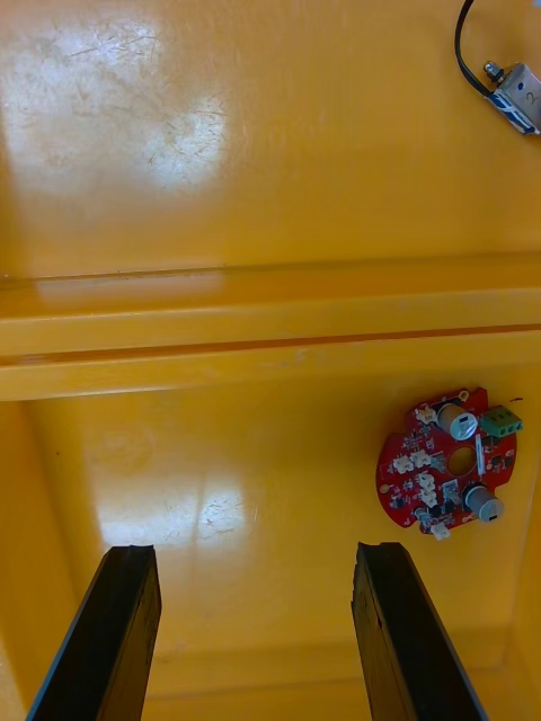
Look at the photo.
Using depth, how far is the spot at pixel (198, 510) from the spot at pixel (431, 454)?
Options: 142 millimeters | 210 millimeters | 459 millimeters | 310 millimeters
142 millimeters

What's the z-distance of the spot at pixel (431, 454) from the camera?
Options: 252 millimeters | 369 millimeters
252 millimeters

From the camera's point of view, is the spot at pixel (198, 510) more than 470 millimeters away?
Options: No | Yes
No

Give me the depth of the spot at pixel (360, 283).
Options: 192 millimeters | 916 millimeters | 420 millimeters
192 millimeters

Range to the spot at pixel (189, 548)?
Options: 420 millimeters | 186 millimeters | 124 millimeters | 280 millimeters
280 millimeters

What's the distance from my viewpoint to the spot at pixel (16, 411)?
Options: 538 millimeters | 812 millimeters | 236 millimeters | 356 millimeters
236 millimeters

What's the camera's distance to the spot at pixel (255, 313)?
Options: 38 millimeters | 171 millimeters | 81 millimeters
171 millimeters

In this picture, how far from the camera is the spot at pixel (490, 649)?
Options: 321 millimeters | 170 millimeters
321 millimeters

